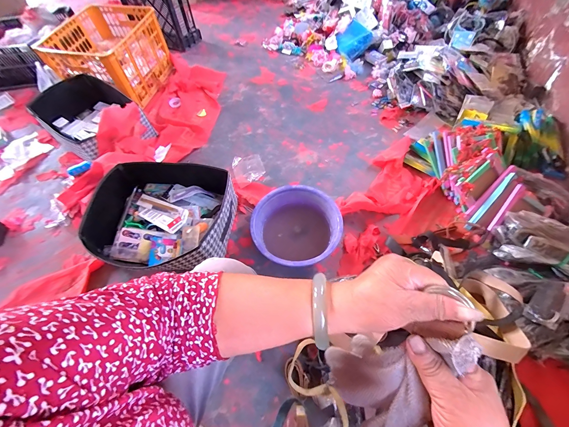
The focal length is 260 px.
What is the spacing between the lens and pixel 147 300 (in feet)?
0.855

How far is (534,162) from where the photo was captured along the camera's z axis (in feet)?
3.399

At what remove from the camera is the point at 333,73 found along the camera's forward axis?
144.0 centimetres

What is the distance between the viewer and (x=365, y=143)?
3.872ft

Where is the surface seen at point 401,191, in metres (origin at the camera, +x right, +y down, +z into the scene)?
(0.454, -0.086, 1.015)

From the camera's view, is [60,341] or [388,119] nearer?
[60,341]

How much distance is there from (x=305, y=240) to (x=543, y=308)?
0.644m

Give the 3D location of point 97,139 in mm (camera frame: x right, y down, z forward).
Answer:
(-749, -297, 1046)

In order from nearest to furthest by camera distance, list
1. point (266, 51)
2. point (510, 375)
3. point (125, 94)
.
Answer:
point (510, 375) < point (125, 94) < point (266, 51)

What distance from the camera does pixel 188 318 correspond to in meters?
0.272

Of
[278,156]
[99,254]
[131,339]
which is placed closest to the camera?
[131,339]

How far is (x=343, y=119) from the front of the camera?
4.159 ft

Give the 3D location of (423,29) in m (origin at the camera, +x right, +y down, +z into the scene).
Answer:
(0.850, -1.124, 1.592)

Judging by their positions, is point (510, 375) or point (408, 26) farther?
point (408, 26)

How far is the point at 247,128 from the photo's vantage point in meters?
1.262

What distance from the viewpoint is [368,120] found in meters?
1.251

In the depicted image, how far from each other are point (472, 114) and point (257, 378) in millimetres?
1261

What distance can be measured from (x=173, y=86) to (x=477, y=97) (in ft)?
4.916

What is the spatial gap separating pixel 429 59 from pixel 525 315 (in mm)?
1110

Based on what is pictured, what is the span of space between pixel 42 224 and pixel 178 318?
1212 millimetres

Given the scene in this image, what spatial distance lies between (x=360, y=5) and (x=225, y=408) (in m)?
2.015

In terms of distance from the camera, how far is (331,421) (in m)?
0.589

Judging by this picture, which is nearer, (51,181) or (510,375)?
(510,375)
